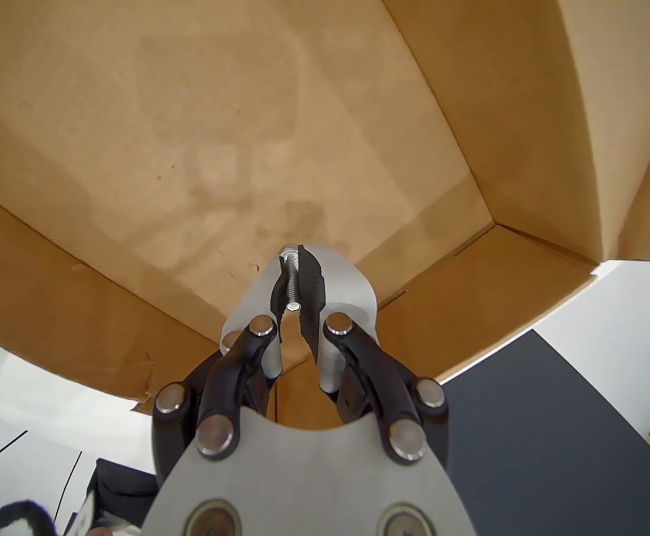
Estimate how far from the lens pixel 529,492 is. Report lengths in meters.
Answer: 0.539 metres
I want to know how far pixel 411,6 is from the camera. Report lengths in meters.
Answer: 0.093 metres
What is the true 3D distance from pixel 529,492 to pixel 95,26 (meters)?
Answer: 0.934 metres
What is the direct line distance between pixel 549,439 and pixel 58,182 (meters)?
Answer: 0.931 metres
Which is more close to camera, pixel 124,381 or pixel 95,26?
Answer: pixel 95,26
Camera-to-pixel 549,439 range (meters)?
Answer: 0.582 metres
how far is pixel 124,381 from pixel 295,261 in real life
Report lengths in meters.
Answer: 0.102 metres
